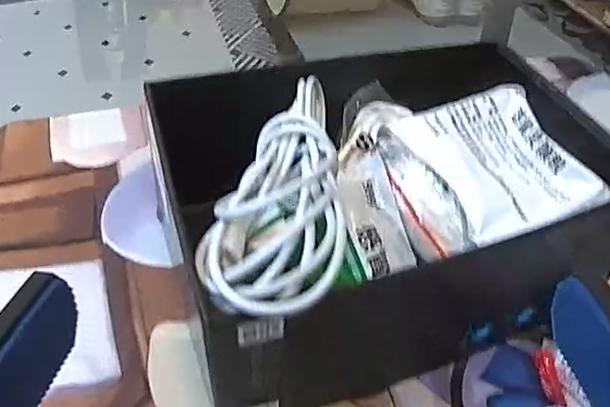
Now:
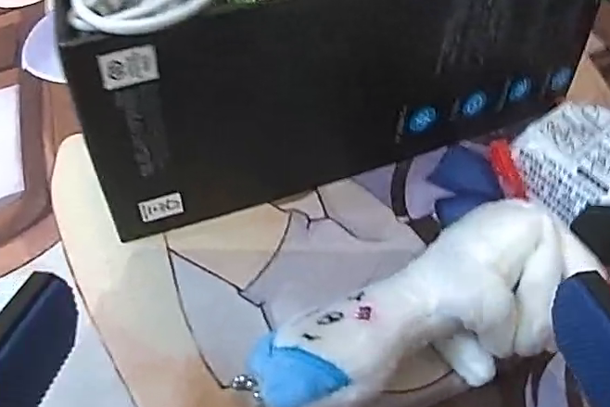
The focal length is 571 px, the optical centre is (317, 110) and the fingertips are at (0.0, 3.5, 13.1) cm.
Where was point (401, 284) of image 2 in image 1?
out of view
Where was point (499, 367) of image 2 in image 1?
out of view
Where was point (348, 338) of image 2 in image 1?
out of view
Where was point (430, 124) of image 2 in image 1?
[487, 335]
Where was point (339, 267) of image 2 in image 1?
out of view
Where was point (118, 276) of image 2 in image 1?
out of view
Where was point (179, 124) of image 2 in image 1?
[291, 362]
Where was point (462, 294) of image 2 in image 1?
out of view
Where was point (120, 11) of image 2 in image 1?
[254, 284]
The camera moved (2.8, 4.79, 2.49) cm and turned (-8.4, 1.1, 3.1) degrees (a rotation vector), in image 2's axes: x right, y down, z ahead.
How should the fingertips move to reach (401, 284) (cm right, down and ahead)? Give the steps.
In image 1: out of view, so can't triangulate
Depth by eye ~ 13.0 cm
Right of the camera ~ 2.0 cm
Down from the camera ~ 4.1 cm
From the fingertips = (right, down, depth) - fingertips = (2.0, 4.1, 13.0) - (0.0, 3.5, 13.1) = (2.0, 0.6, -0.1) cm
Between the fingers? maybe
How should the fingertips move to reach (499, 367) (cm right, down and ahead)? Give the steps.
In image 1: out of view, so can't triangulate
Depth by eye ~ 14.0 cm
Right of the camera ~ 5.0 cm
Down from the camera ~ 7.1 cm
From the fingertips = (right, down, depth) - fingertips = (5.0, 7.1, 14.0) - (0.0, 3.5, 13.1) = (5.0, 3.6, 0.9) cm
Between the fingers? no
